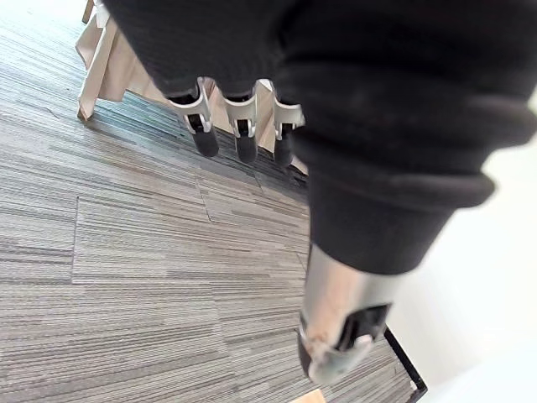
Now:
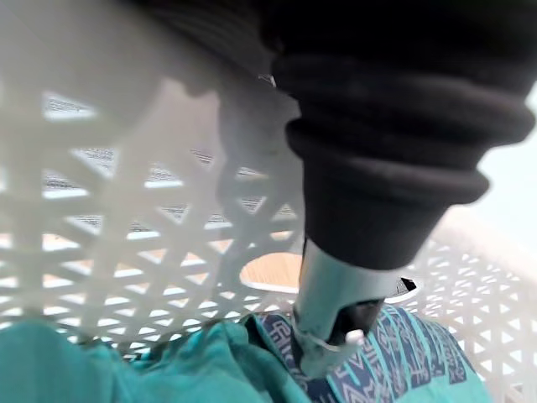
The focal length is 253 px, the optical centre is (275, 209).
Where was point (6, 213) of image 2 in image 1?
out of view
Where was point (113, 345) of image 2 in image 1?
out of view
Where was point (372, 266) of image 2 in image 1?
on the gripper
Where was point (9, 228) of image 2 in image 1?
out of view
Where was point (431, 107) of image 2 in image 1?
on the gripper
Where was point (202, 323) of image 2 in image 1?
out of view
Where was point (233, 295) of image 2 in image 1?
out of view
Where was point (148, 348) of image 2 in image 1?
out of view
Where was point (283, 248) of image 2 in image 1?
out of view
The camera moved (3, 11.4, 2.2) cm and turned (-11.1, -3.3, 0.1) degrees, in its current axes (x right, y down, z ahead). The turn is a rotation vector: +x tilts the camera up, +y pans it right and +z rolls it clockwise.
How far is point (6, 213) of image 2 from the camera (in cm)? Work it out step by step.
Match in image 1: out of view, so can't triangulate
Estimated depth ≈ 8.1 cm
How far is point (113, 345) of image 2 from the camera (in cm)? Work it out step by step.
Match in image 1: out of view, so can't triangulate
Estimated depth ≈ 14.1 cm
